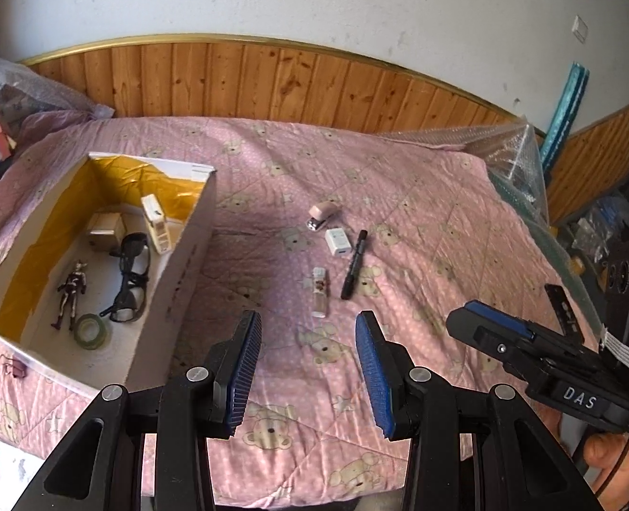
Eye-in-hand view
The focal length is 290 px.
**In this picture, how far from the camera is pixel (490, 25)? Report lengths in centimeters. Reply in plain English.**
Seen from the camera, pixel (490, 25) lies at a depth of 54.2 cm.

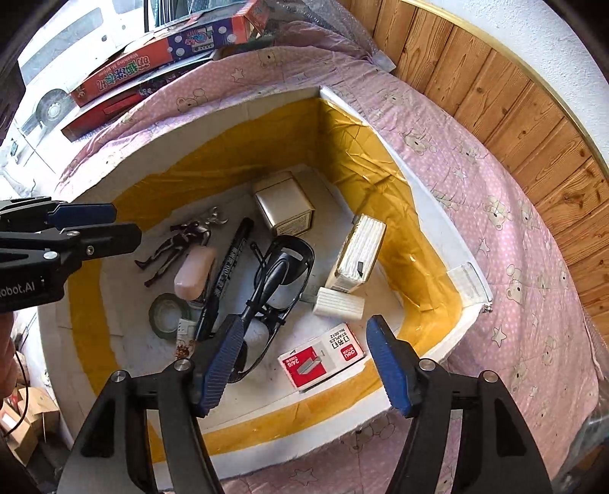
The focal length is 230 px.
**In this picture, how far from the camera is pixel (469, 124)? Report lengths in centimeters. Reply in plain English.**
Seen from the camera, pixel (469, 124) lies at a depth of 35.7 cm.

